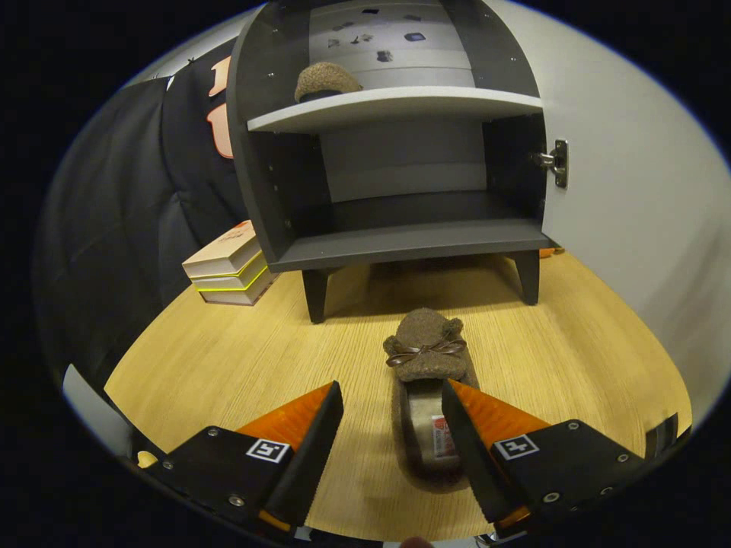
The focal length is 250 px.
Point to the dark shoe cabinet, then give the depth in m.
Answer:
[413, 247], 0.251 m

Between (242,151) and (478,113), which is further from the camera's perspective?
(478,113)

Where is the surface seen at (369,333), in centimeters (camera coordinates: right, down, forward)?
(0.4, 8.5, 30.2)

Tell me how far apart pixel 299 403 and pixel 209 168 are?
90.4cm

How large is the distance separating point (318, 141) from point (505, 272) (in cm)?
43.6

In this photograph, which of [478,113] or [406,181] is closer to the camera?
[478,113]

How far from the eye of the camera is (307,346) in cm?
30.3

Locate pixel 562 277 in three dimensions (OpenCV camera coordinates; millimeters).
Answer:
(309, 2, 305)

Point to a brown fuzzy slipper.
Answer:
(426, 356)

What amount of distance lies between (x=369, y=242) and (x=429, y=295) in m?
0.13

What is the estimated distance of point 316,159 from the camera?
0.41 meters

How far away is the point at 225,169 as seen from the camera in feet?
2.18

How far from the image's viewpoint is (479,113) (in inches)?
10.29

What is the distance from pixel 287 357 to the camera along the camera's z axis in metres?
0.29

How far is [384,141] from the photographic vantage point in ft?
1.36

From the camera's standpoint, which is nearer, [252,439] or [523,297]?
[252,439]

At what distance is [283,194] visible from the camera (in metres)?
0.30

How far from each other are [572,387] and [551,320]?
108 mm

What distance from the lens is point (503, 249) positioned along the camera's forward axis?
23.4cm
